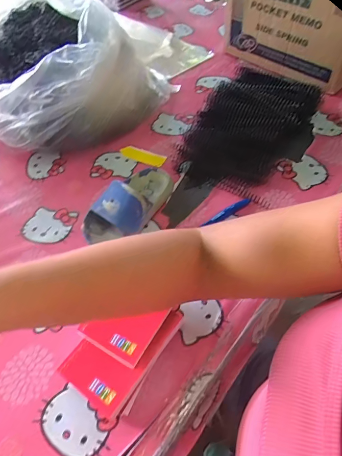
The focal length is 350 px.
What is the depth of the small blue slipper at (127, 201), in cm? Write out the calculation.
Edges: (156, 168), (90, 244)
Actual span across the line of sight: about 15.7 cm
Span in the image = sqrt((156 - 90)^2 + (244 - 168)^2) = 101 px
Distance = focal length * actual span / span in the image = 350 * 15.7 / 101 = 54.4 cm
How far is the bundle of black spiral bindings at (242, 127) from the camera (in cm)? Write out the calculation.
Edges: (183, 137), (313, 136)
Actual span across the line of sight: about 23.2 cm
Span in the image = sqrt((313 - 183)^2 + (137 - 136)^2) = 130 px
Distance = focal length * actual span / span in the image = 350 * 23.2 / 130 = 62.5 cm
